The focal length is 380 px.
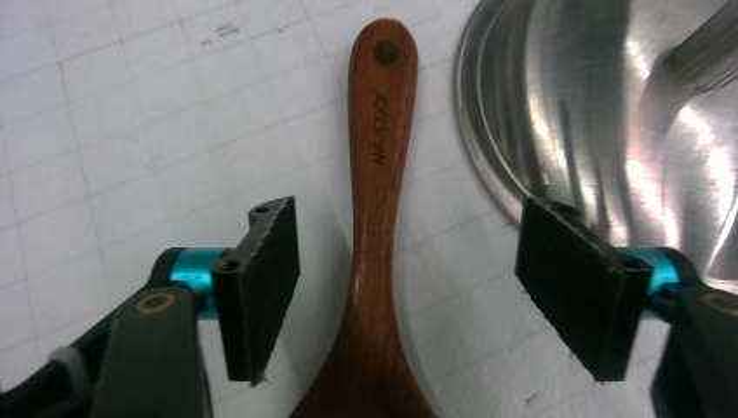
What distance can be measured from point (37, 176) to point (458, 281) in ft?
0.478

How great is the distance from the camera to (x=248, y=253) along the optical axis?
6.7cm

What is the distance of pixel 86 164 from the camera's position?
0.130 metres

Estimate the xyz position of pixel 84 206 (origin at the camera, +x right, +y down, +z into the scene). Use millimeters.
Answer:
(-95, -1, 125)

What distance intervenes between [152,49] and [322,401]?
0.455 ft

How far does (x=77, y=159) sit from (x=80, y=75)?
0.035 meters

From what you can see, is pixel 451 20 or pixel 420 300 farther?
pixel 451 20

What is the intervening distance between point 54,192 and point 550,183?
16.5 cm

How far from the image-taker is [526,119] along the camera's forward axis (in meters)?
0.128

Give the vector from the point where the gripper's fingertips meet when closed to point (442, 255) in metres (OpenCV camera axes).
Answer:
(0.014, 0.008, 0.006)

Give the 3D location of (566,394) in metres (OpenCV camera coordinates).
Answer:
(0.056, 0.053, 0.107)

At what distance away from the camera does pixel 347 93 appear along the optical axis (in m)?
0.136

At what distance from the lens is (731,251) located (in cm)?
11.1

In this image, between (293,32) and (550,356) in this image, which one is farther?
(293,32)

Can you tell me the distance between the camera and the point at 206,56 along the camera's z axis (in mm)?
142

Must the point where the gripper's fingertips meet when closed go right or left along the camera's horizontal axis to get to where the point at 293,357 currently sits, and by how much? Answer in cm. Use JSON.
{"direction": "left", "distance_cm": 3.1}

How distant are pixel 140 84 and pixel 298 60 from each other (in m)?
0.059

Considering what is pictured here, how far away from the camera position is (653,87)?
128 mm

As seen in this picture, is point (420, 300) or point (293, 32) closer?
point (420, 300)

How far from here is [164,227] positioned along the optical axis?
0.123 m

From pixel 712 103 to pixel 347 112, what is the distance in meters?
0.122

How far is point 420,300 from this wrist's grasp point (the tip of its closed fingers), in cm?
2.3

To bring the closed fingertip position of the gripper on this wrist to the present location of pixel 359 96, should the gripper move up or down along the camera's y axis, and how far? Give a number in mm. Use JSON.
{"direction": "up", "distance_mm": 42}

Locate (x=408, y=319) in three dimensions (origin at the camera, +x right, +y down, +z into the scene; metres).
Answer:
(0.012, 0.033, 0.113)

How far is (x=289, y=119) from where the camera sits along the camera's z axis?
0.133m
